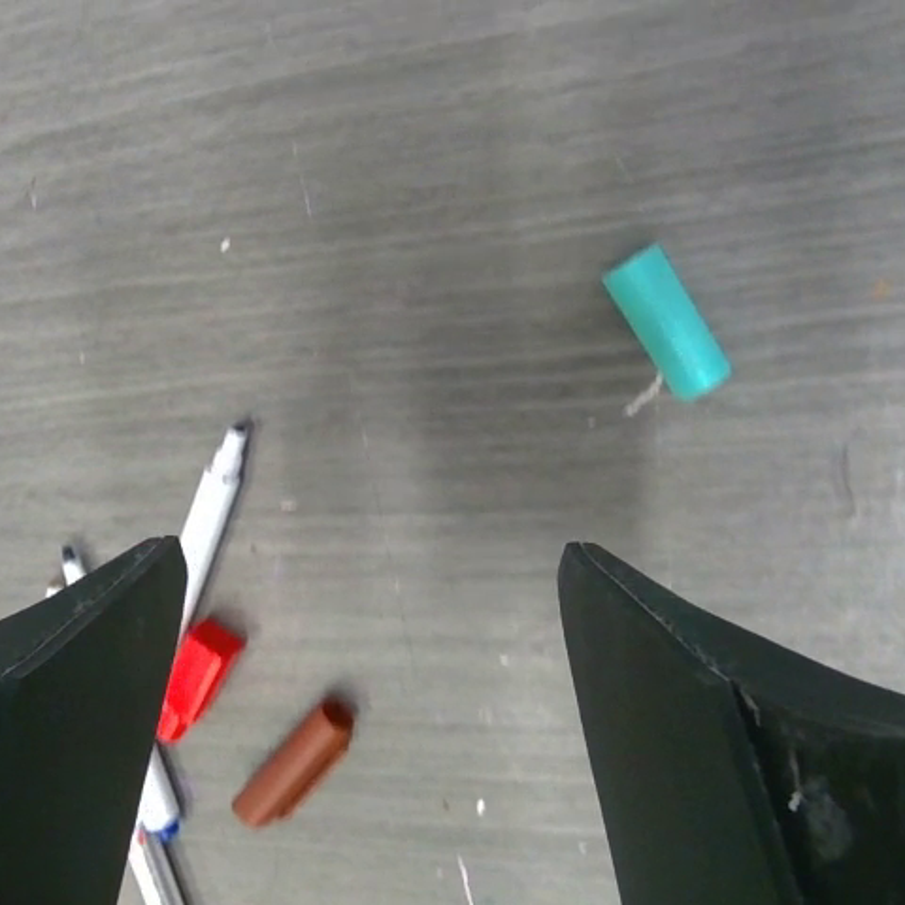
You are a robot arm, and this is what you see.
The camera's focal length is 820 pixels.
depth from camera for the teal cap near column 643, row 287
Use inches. 6.3 inches
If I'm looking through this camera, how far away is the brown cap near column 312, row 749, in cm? 20.5 centimeters
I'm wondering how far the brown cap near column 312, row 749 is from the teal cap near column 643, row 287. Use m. 0.134 meters
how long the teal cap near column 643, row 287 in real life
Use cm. 3.0 centimeters
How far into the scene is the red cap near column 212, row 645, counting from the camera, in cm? 20.7 centimeters
